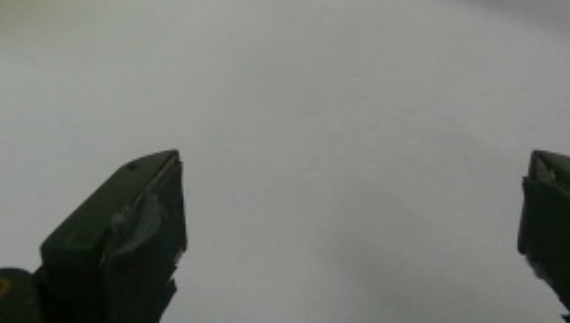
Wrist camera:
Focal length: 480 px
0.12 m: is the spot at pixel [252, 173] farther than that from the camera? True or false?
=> true
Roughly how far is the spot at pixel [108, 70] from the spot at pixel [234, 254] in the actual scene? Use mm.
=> around 90 mm
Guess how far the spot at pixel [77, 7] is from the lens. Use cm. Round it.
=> around 20 cm
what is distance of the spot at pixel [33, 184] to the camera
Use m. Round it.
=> around 0.17 m
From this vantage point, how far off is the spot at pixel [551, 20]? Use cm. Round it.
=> around 17 cm
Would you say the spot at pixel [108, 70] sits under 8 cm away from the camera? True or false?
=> false
